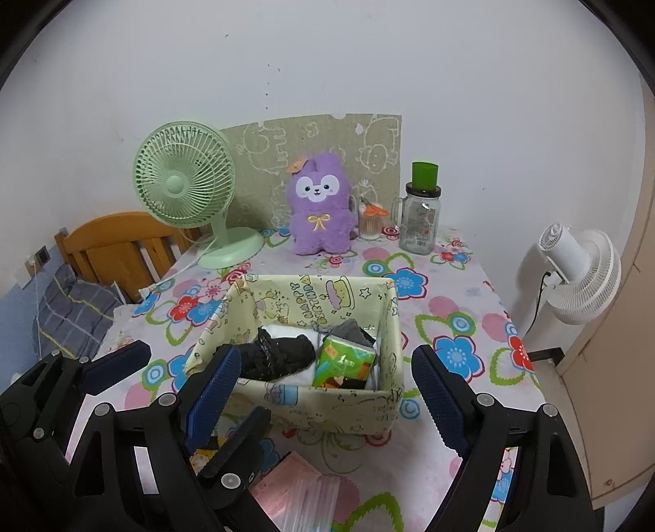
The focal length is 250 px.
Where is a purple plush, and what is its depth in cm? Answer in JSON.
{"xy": [324, 222], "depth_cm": 49.0}
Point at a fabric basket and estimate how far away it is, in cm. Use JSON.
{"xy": [256, 302], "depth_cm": 33.0}
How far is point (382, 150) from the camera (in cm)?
50.7
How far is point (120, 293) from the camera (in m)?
0.781
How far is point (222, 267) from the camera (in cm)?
51.3
